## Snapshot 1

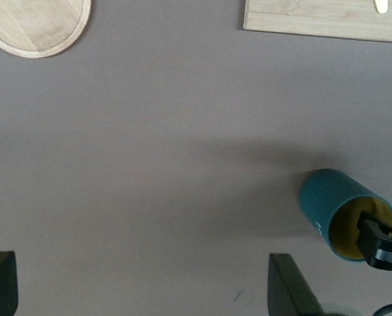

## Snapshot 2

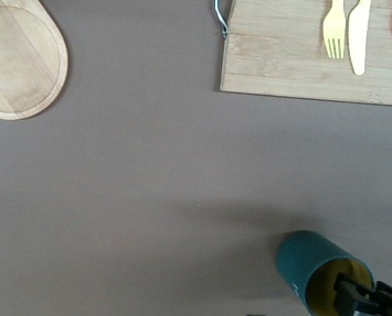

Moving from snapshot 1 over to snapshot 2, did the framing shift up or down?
up

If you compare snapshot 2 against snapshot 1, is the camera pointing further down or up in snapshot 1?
down

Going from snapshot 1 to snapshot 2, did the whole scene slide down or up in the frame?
down

